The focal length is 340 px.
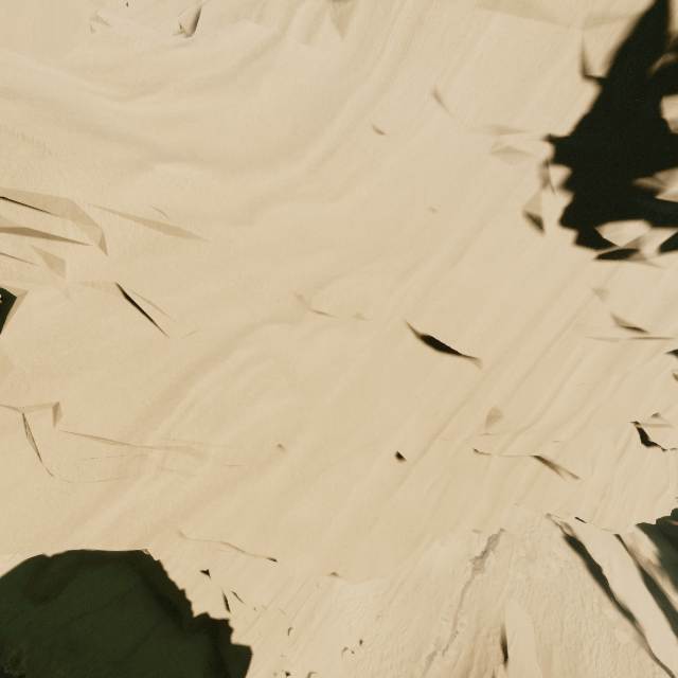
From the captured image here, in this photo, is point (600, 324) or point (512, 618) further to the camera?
point (512, 618)

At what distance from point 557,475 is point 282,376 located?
8967 mm

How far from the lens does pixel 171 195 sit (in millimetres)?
4973

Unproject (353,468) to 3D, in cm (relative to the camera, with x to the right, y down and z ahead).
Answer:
(30, 272, 710)

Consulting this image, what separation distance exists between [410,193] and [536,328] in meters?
4.42

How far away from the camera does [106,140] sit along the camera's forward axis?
445 centimetres

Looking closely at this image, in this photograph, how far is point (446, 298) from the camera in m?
8.06

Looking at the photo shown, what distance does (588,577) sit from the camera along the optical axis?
948 inches

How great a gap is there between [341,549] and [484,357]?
527cm

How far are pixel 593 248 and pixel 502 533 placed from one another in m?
24.7

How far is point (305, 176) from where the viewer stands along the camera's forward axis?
665 centimetres

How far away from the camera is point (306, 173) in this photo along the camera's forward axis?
21.9 ft

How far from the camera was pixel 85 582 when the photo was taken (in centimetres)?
1731

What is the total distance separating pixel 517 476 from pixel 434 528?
3526 mm

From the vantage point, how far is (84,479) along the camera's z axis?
491cm

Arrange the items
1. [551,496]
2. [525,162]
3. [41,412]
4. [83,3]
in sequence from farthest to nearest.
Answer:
[83,3] > [551,496] > [525,162] > [41,412]

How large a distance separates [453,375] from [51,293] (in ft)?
25.8

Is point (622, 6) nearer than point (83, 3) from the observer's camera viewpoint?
Yes

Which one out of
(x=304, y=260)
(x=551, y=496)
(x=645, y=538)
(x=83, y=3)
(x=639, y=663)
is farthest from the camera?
(x=645, y=538)

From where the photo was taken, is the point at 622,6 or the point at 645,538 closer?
the point at 622,6

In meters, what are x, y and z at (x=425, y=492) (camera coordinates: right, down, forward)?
(1.97, 3.49, 7.73)

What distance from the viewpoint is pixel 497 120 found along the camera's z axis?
7438 millimetres

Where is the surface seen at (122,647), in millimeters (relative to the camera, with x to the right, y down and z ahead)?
(-10624, 15144, 16625)
